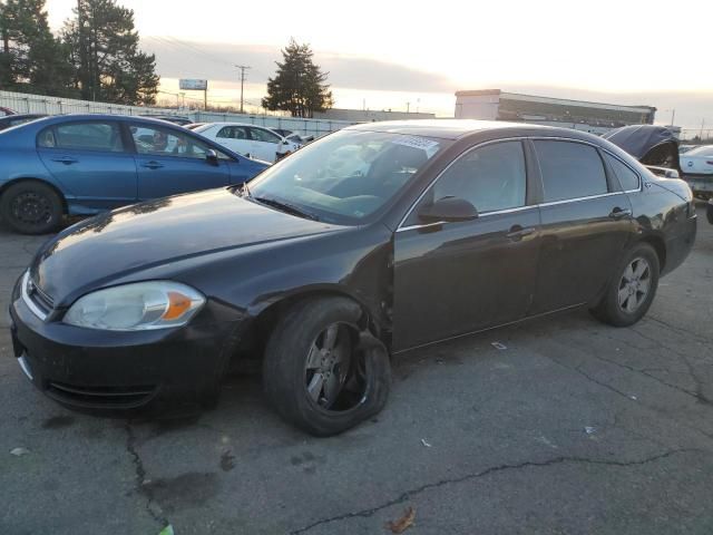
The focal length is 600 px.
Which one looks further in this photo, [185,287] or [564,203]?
[564,203]

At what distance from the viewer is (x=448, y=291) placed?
11.5ft

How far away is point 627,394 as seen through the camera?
3.73 m

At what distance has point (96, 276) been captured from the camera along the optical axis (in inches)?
107

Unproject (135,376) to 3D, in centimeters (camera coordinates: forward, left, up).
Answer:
(261, 96, -47)

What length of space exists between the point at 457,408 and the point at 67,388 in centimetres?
202

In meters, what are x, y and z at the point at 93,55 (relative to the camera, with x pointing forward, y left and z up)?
(62.72, 27.64, 22.26)

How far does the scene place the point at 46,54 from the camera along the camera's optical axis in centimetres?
5300

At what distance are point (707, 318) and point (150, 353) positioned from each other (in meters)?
4.89

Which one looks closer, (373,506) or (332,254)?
(373,506)

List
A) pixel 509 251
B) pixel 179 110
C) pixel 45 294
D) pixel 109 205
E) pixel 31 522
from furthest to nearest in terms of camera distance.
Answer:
pixel 179 110, pixel 109 205, pixel 509 251, pixel 45 294, pixel 31 522

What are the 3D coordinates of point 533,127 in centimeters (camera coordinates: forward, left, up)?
(414, -122, 97)

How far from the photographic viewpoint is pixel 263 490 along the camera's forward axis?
101 inches

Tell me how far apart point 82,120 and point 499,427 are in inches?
243

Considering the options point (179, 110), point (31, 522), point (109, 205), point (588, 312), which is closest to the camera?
point (31, 522)

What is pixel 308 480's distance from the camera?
2.65m

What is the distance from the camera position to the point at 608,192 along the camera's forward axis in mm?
4465

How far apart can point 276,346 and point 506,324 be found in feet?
5.79

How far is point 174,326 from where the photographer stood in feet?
8.61

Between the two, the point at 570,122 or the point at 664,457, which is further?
the point at 570,122

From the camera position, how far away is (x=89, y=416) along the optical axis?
9.09ft

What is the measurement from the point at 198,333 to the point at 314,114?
7299 centimetres

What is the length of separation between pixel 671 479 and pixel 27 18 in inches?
2432
